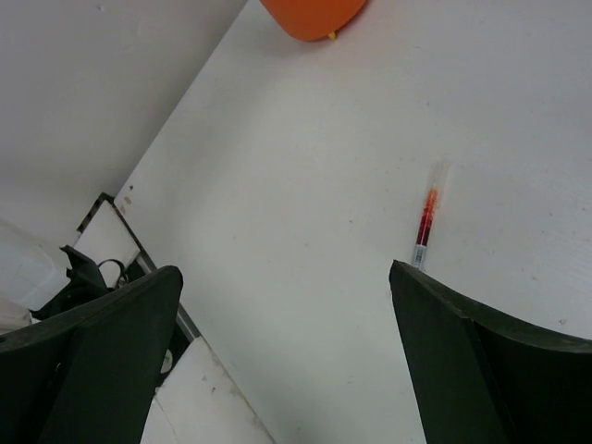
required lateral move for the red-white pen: Right.
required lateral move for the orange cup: Right.
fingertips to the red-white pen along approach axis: 7 in.
